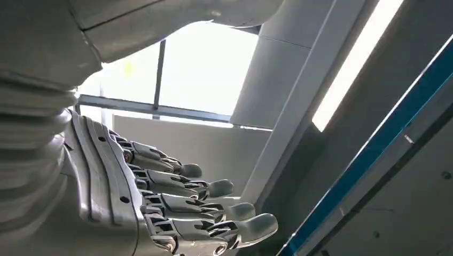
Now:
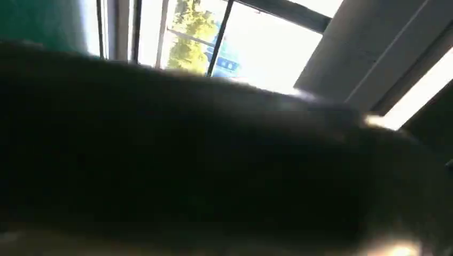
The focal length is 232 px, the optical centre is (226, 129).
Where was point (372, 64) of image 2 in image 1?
[306, 57]
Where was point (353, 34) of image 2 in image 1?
[284, 32]
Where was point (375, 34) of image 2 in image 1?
[302, 30]
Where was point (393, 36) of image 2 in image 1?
[318, 29]
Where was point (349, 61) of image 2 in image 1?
[286, 56]
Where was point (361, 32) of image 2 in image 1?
[291, 29]
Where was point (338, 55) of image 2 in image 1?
[275, 52]
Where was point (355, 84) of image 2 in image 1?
[295, 76]
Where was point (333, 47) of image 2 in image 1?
[269, 46]
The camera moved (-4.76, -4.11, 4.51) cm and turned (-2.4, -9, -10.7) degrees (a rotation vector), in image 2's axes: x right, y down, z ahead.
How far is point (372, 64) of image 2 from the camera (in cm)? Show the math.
Match in image 1: (306, 57)
Lens distortion: small
Without the rotation = (306, 57) rotated by (2.4, 9, 10.7) degrees = (365, 62)
Parallax in x = 365 - 372 = -7 px, too small to triangulate
Depth: about 223.0 cm
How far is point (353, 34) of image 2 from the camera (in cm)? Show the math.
Match in image 1: (284, 32)
Lens distortion: small
Without the rotation = (284, 32) rotated by (2.4, 9, 10.7) degrees = (346, 31)
Parallax in x = 346 - 353 = -7 px, too small to triangulate
Depth: about 208.2 cm
